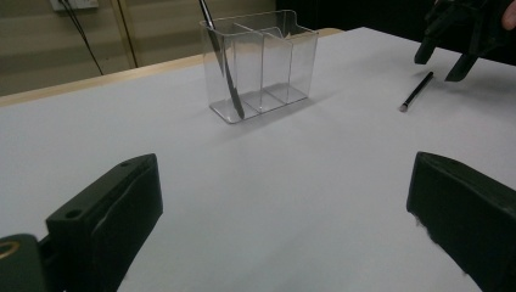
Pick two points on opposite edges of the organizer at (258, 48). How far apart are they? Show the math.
Real size ≈ 13.1 cm
Edges: (206, 73), (313, 59)
Size in the image = √((313 − 206)² + (73 − 59)²) = 108 px
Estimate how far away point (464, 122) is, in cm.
32.0
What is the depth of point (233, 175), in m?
0.24
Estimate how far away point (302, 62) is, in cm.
31.8
